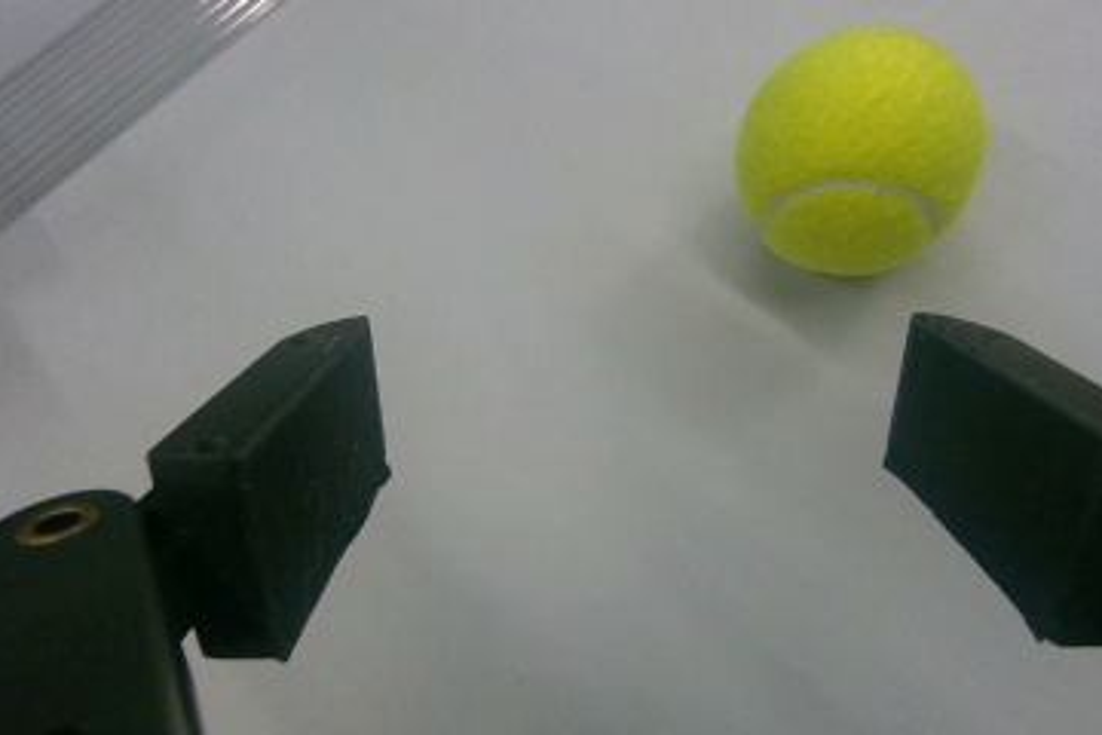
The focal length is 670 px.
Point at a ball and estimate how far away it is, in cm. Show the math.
Position in the image: (864, 148)
Endpoints: (736, 151), (987, 151)
Apparent size = 987 - 736 = 251 px
Physical size ≈ 6.4 cm
Distance from the camera = focal length * physical size / apparent size = 670 * 6.4 / 251 = 17.1 cm
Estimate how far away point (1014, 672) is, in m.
0.16
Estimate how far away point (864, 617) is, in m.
0.17
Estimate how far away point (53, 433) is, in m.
0.25
